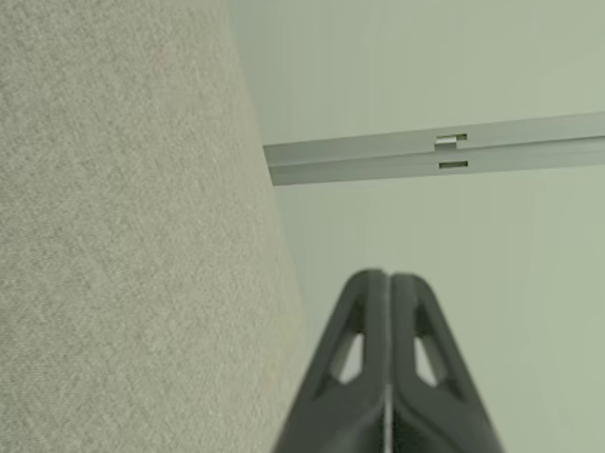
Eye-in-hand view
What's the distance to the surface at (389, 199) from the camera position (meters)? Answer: 0.815 meters
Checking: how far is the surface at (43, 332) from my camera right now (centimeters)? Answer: 21.5 centimeters
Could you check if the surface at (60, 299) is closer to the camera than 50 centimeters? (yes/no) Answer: yes
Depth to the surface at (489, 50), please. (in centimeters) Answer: 70.4 centimeters
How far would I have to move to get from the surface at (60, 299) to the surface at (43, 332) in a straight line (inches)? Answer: 0.5 inches
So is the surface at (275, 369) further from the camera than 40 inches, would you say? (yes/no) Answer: no
